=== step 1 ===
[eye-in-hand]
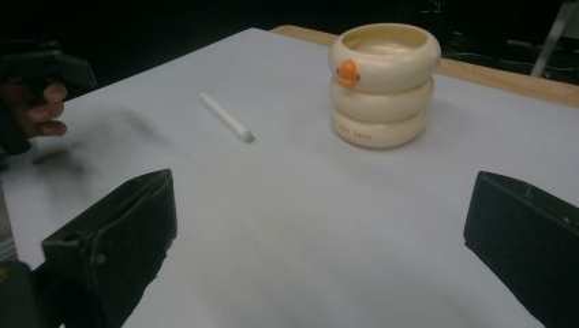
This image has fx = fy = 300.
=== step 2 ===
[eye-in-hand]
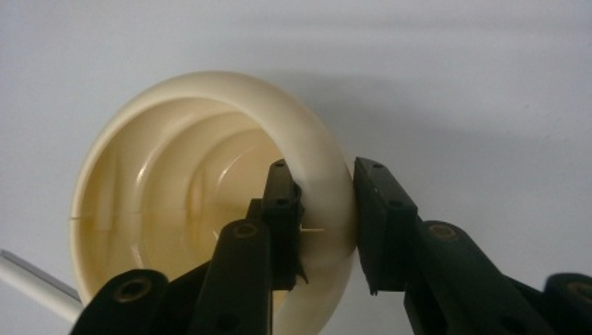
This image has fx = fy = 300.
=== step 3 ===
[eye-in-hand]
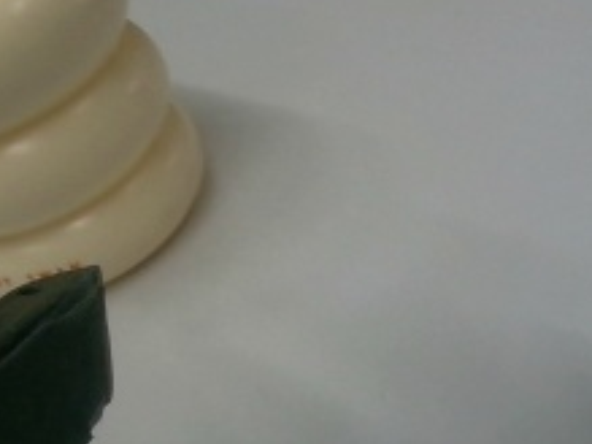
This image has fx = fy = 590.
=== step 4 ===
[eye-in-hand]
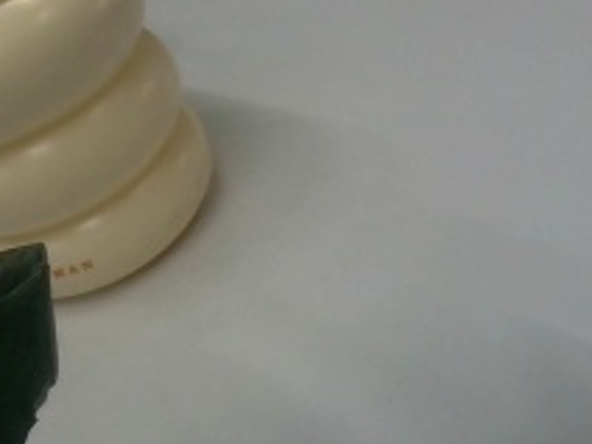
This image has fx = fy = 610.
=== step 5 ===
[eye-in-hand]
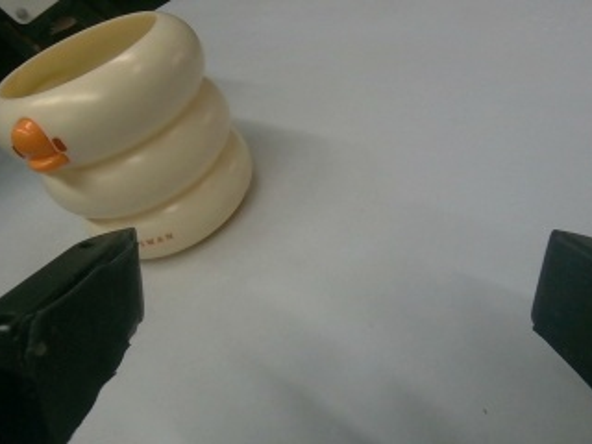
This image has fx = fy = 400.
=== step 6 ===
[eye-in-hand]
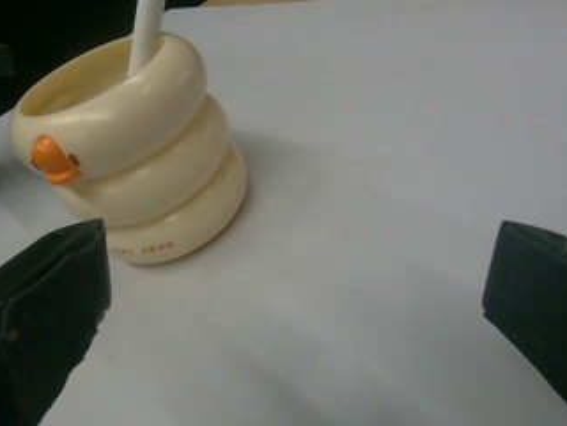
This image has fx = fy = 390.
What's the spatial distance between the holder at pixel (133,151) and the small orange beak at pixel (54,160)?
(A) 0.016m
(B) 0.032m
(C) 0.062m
(B) 0.032m
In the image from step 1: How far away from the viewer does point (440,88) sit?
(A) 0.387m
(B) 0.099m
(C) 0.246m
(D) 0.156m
(A) 0.387m
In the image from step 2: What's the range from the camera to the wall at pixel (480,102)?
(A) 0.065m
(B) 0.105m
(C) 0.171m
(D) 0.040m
(C) 0.171m
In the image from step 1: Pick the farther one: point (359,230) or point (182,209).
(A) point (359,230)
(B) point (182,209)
(B) point (182,209)
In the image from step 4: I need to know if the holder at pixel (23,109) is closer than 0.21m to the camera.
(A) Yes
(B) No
(A) Yes
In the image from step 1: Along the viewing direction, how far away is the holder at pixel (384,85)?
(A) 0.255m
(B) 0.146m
(A) 0.255m
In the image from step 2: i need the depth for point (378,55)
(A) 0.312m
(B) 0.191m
(B) 0.191m
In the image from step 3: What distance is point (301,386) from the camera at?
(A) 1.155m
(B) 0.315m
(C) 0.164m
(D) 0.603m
(C) 0.164m
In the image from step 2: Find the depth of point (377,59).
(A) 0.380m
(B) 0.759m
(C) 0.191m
(C) 0.191m
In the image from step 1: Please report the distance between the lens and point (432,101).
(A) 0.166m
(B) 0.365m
(B) 0.365m
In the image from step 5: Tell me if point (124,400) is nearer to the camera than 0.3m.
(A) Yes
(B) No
(A) Yes
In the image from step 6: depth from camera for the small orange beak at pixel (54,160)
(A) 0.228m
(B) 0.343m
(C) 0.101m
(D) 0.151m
(D) 0.151m
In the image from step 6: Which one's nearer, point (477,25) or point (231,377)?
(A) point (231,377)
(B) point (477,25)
(A) point (231,377)
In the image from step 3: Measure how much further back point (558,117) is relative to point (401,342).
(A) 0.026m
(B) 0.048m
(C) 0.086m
(B) 0.048m
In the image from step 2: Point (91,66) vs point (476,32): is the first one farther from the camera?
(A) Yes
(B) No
(A) Yes
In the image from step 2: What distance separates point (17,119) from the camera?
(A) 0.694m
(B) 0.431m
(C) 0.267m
(C) 0.267m
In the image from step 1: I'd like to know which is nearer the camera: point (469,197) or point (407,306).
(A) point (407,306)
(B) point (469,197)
(A) point (407,306)
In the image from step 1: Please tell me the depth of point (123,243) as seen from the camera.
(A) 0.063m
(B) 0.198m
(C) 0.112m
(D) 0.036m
(A) 0.063m
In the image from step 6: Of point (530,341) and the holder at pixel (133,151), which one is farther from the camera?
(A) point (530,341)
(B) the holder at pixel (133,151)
(B) the holder at pixel (133,151)
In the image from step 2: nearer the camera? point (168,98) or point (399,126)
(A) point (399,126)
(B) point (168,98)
(B) point (168,98)
